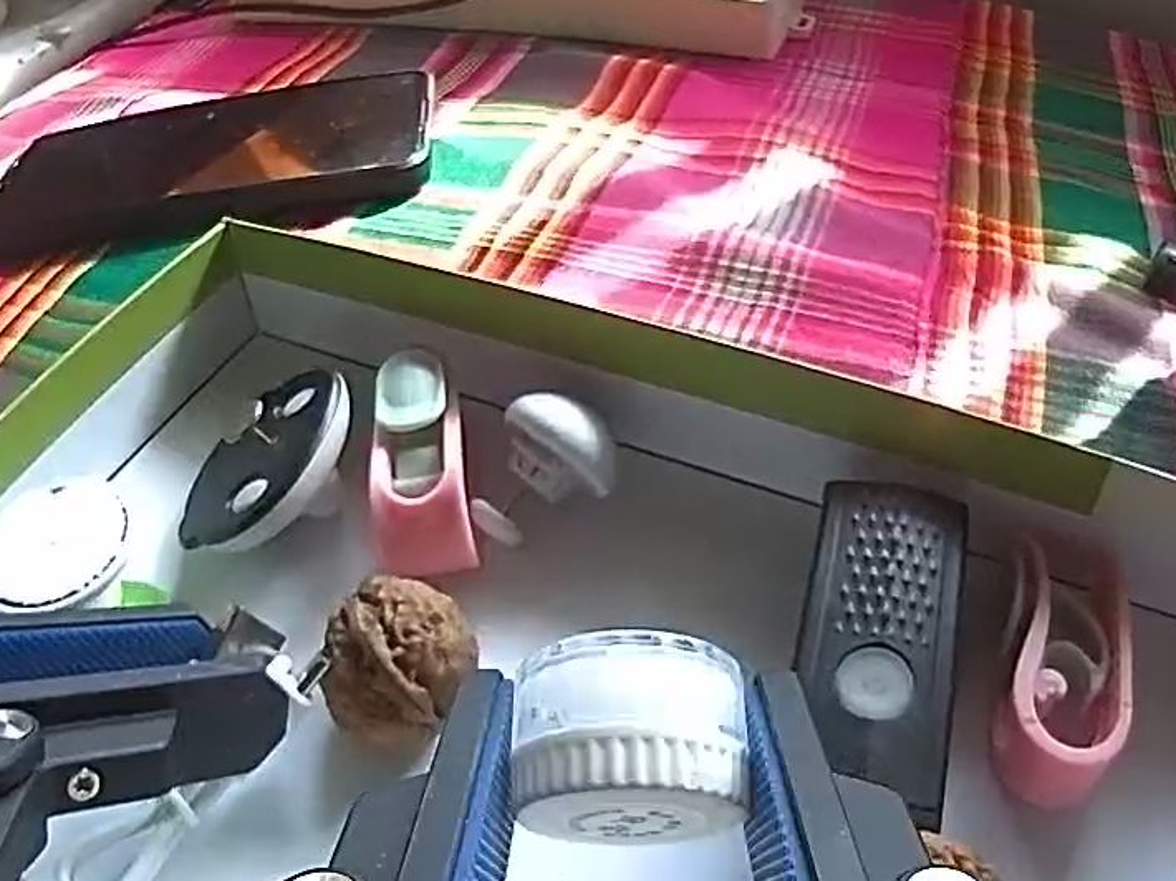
**Which is nearer in depth, the pink holder at [1060, 721] or the small white round cap-like container at [628, 721]?**
the small white round cap-like container

**Can the hand, opened 3.9 cm, get around the small white round cap-like container at [628, 721]?**
yes

**What's the camera depth reading for the black phone at [315, 153]? (in centimeters) No need to be exact.**
30 cm

